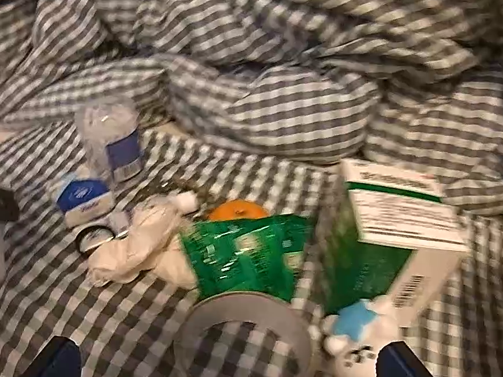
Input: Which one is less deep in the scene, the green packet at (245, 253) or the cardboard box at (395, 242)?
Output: cardboard box
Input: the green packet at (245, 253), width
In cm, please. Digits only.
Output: 4.9
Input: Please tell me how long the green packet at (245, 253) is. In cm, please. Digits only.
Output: 8.3
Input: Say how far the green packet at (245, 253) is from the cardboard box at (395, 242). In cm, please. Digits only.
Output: 10.0
